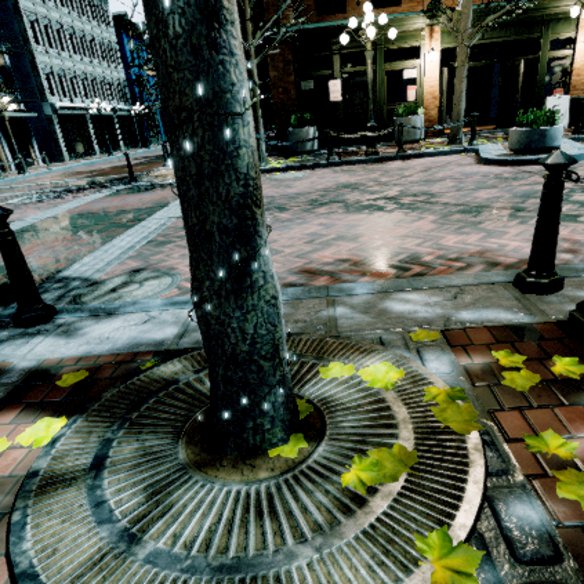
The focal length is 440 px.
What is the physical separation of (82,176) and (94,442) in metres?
19.9

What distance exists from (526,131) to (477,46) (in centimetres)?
893

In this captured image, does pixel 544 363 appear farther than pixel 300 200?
No

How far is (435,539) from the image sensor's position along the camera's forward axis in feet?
4.25

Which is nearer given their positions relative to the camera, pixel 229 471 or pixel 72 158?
pixel 229 471

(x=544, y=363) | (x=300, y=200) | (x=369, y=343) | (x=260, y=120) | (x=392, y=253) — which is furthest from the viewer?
(x=260, y=120)

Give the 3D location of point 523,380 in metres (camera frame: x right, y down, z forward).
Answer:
(1.08, 0.42, 2.01)

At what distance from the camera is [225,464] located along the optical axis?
5.61ft

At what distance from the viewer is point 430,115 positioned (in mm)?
16160

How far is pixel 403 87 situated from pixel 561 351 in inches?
1222

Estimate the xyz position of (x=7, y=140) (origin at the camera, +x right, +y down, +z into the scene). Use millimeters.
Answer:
(-17381, -9175, 28044)

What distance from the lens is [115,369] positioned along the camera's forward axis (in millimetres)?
2627

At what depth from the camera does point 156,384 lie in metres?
2.34

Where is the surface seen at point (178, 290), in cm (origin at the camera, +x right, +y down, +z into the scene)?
(-106, 0, 419)

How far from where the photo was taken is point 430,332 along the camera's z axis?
8.48ft

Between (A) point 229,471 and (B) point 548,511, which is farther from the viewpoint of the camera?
(A) point 229,471

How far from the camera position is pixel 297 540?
53.2 inches

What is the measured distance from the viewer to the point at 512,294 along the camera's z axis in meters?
2.96

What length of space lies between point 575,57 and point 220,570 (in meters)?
19.2

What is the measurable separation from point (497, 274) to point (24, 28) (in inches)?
1398

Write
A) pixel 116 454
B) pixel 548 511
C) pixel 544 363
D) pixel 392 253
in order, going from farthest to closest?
1. pixel 392 253
2. pixel 544 363
3. pixel 116 454
4. pixel 548 511

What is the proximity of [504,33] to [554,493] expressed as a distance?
1791cm

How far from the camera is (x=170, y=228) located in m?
6.96
